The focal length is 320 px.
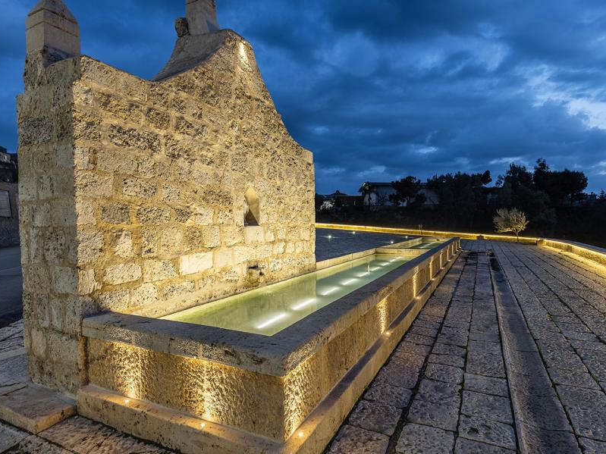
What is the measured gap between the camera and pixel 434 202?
4312cm

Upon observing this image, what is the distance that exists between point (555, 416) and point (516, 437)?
51 centimetres

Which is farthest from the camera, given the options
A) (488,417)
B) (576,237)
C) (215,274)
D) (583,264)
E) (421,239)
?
(576,237)

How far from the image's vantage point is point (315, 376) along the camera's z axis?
1789mm

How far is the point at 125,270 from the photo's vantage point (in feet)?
8.61

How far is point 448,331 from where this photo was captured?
351 cm

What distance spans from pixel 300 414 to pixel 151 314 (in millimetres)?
1802

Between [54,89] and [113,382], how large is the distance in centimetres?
211

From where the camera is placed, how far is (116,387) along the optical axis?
2.14 m

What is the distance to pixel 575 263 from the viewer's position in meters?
9.18

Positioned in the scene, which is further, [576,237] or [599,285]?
[576,237]

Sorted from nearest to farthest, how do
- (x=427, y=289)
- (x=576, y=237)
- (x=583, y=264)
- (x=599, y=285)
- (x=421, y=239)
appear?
1. (x=427, y=289)
2. (x=599, y=285)
3. (x=583, y=264)
4. (x=421, y=239)
5. (x=576, y=237)

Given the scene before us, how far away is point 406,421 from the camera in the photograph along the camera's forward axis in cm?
196

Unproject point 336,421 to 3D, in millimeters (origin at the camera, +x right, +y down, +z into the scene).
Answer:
(199, 1147, 1869)

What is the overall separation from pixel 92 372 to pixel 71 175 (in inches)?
54.2

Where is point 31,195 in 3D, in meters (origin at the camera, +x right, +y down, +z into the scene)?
(-2.06, -0.24, 2.53)

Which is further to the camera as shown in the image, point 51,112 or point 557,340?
point 557,340

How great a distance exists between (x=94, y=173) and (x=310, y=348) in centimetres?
201

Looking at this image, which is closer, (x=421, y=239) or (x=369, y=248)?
(x=369, y=248)

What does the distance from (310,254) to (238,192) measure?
2120 mm

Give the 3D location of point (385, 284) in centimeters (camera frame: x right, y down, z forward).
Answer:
(79, 55, 301)

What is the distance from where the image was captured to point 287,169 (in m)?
5.01

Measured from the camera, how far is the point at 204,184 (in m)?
3.41
